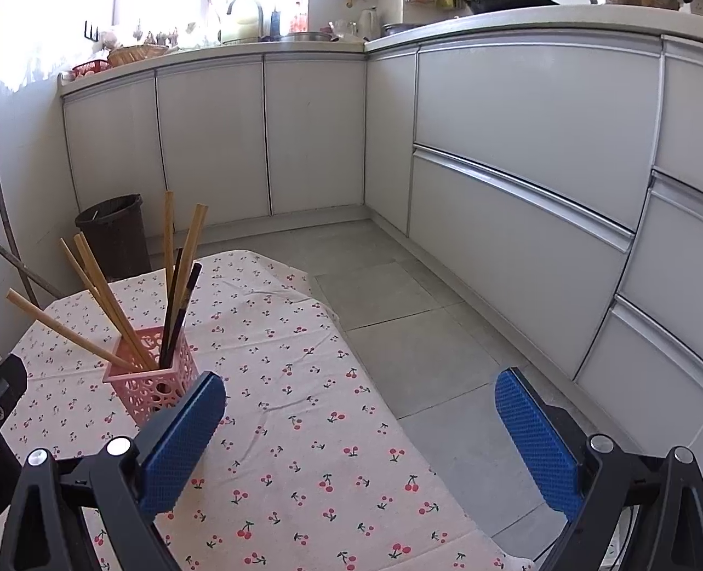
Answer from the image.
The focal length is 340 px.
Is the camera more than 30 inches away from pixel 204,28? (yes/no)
Yes.
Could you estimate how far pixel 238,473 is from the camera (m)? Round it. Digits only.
0.27
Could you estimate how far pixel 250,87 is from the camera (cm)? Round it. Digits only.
104
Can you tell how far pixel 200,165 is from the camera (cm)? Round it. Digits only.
112
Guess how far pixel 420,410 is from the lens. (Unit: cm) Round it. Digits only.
64
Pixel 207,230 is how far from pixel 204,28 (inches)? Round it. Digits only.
43
